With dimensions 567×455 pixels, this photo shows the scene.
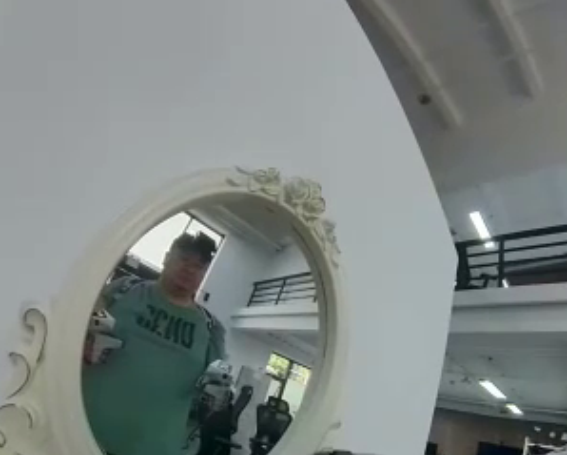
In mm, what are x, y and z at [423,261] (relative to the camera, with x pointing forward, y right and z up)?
(969, 505, -106)

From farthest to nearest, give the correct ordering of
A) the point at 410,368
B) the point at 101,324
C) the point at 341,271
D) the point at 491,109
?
the point at 491,109, the point at 410,368, the point at 341,271, the point at 101,324

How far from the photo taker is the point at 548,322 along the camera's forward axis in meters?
2.035

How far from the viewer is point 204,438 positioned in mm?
413

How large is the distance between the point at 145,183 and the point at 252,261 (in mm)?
241

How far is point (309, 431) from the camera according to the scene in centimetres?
47.9

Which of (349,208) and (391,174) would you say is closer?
(349,208)

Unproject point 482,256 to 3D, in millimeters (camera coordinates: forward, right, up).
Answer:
(3276, 2595, -242)

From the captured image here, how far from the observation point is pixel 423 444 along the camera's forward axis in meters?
0.770

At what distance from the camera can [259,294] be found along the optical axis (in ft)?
1.862

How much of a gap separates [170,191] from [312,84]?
1.654 feet

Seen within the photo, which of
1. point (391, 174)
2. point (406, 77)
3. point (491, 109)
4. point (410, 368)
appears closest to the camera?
point (410, 368)

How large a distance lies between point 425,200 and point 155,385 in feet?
3.626

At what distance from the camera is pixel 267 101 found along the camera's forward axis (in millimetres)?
647

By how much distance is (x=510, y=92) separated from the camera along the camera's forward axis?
329.3 centimetres

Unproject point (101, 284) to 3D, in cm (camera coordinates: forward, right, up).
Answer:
(36.7, -25.1, -6.5)

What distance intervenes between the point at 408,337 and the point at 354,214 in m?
0.432

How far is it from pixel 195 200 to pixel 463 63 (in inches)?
180.04

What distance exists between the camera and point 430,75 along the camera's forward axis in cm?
383.9

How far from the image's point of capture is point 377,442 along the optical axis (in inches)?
23.56

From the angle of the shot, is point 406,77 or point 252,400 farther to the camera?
point 406,77

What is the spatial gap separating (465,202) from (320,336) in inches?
178.73

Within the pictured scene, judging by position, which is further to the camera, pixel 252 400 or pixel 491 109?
pixel 491 109
